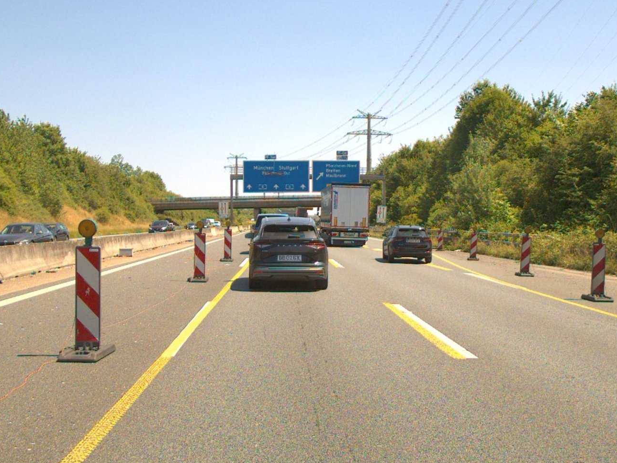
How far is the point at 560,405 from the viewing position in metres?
6.64

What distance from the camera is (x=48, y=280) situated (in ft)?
62.7

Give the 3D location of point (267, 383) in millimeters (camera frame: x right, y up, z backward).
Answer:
(-388, -1381, -7409)

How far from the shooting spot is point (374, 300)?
15455 millimetres

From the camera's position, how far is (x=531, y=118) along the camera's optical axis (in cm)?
6075

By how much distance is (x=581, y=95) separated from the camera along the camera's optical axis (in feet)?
162

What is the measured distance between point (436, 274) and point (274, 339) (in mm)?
14536

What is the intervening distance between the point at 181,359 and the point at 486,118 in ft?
219

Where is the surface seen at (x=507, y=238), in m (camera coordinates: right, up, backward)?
(10.49, -0.34, -40.70)

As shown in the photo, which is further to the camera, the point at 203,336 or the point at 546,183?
the point at 546,183

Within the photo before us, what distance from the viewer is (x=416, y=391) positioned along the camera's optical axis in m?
7.10

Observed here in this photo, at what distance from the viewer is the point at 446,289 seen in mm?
18541

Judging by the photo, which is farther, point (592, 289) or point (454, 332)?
point (592, 289)

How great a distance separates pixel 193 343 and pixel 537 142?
48179 mm

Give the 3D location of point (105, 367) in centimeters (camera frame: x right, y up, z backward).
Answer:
(-213, -135, -815)

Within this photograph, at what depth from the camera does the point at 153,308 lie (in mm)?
13467

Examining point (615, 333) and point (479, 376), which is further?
point (615, 333)

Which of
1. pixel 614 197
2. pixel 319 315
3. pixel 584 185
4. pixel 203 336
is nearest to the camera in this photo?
pixel 203 336

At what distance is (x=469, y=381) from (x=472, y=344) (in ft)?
7.95

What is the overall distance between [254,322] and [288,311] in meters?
1.61

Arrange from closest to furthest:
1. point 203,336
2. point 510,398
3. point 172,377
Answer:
1. point 510,398
2. point 172,377
3. point 203,336

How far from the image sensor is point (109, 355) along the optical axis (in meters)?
8.72

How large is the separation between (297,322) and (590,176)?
31757mm
